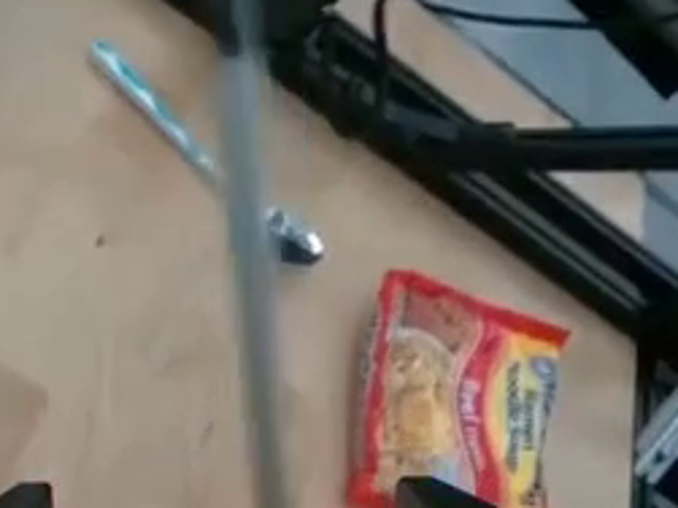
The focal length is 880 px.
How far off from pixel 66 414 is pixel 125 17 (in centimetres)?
26.2

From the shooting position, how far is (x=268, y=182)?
0.538 meters

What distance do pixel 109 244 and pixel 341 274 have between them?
0.152m

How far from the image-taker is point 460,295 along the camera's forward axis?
21.14 inches

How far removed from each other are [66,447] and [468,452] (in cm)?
21.3

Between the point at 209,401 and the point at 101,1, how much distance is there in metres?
0.254

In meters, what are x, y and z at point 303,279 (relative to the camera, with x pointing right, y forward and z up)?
(-0.021, 0.517, -0.015)

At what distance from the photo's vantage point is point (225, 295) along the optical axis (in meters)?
0.475

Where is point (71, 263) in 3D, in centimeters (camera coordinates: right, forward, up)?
(-13.2, 42.4, -0.4)

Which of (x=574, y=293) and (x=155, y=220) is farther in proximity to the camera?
(x=574, y=293)

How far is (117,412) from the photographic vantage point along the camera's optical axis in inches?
15.71

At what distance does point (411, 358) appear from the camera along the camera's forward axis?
0.497 metres

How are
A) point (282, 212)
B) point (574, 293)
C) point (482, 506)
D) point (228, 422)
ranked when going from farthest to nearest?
point (574, 293) → point (282, 212) → point (228, 422) → point (482, 506)

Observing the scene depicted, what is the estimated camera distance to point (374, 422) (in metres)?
0.466

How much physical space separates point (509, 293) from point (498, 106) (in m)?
0.162

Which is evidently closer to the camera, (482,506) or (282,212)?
(482,506)

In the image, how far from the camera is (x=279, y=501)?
0.430m

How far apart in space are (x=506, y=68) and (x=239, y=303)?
371 mm

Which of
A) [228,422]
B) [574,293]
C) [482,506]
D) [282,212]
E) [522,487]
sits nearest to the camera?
[482,506]

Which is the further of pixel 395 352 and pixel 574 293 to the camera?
pixel 574 293

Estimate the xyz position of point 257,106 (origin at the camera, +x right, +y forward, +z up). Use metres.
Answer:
(-0.052, 0.562, 0.091)

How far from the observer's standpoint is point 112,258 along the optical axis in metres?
0.440

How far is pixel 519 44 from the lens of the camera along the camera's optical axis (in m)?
0.787
